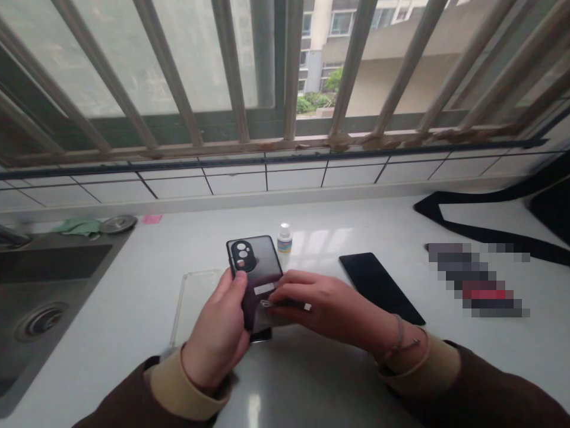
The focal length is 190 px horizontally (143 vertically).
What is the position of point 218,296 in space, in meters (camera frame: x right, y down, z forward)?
(-0.088, 0.143, 0.239)

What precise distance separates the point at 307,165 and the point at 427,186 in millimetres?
352

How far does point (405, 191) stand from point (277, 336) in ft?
1.79

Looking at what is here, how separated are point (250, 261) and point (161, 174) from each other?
0.35 m

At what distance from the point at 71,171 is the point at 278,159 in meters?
0.47

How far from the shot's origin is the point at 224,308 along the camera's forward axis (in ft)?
0.72

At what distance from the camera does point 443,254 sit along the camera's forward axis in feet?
1.35

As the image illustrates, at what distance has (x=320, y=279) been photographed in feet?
0.83

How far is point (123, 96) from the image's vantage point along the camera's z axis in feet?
1.00

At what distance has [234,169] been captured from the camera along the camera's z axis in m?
0.45

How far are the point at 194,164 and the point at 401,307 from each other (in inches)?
20.99

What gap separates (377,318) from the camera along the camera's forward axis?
9.02 inches

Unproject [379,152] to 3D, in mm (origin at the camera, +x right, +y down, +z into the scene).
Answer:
(218, -191, 473)

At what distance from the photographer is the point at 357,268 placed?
0.38m

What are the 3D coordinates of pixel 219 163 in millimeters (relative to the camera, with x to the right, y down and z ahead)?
(-151, -154, 420)

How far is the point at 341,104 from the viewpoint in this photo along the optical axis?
0.39 metres

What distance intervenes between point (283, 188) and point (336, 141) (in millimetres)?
187

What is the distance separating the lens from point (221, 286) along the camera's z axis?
10.21 inches
